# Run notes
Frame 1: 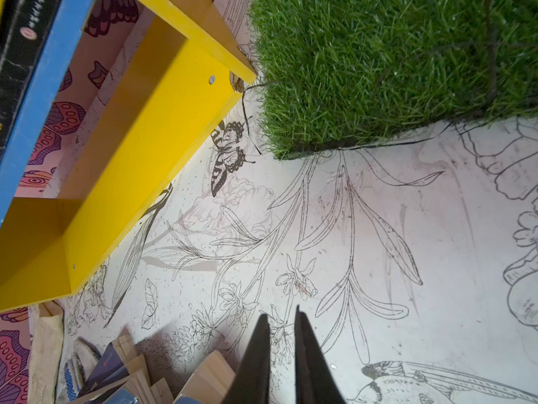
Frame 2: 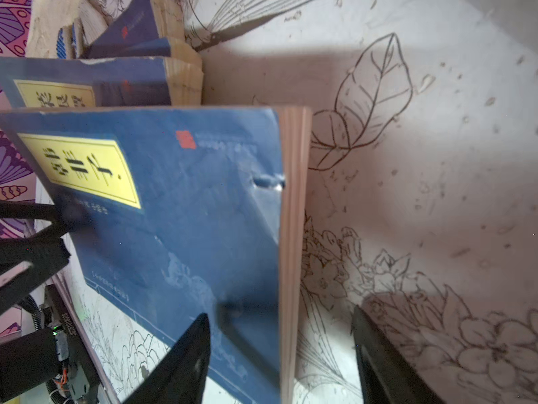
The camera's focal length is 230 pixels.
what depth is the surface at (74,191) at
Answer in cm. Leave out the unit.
13.7

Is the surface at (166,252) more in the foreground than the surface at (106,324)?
Yes.

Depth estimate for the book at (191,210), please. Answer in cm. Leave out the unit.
8.4

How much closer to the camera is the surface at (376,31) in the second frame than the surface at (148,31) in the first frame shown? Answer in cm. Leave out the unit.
24.6

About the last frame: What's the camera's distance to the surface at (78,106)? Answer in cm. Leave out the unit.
16.4

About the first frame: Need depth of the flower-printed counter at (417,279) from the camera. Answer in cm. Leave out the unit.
15.0

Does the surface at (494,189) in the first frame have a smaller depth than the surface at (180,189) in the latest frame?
No.

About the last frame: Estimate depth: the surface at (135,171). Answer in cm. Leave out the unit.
9.4

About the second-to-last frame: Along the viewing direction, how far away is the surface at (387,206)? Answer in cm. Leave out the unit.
16.2

